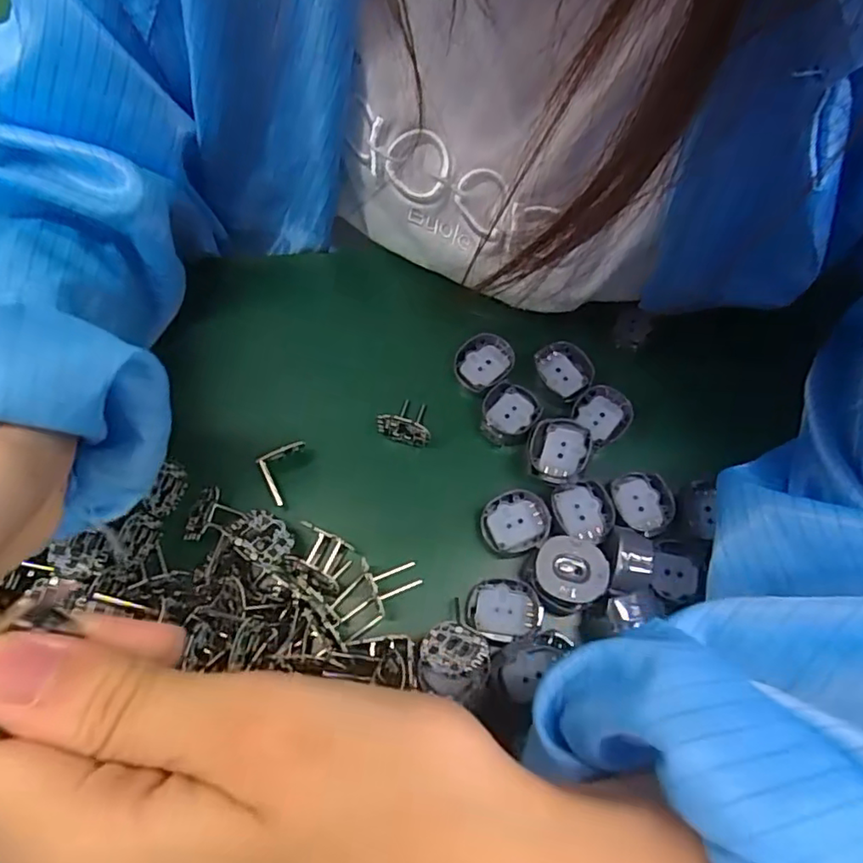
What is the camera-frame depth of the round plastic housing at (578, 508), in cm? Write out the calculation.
Edge pixels: (551, 513), (614, 513)
Real size across the line of sight ≈ 2.7 cm
Size in the image = 614 - 551 = 63 px
Focal length ≈ 590 px
Distance from the camera = focal length · real size / size in the image = 590 · 2.7 / 63 = 25.3 cm
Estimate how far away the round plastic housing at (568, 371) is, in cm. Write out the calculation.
Edge pixels: (545, 346), (583, 392)
Real size across the line of sight ≈ 2.8 cm
Size in the image = √((583 - 545)² + (392 - 346)²) = 60 px
Distance from the camera = focal length · real size / size in the image = 590 · 2.8 / 60 = 27.5 cm
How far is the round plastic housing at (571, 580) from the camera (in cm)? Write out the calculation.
Edge pixels: (545, 540), (593, 603)
Real size across the line of sight ≈ 3.2 cm
Size in the image = √((593 - 545)² + (603 - 540)²) = 79 px
Distance from the camera = focal length · real size / size in the image = 590 · 3.2 / 79 = 23.9 cm
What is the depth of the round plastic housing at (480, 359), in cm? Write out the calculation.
Edge pixels: (458, 381), (507, 342)
Real size across the line of sight ≈ 3.0 cm
Size in the image = √((507 - 458)² + (381 - 342)²) = 63 px
Distance from the camera = focal length · real size / size in the image = 590 · 3.0 / 63 = 28.1 cm
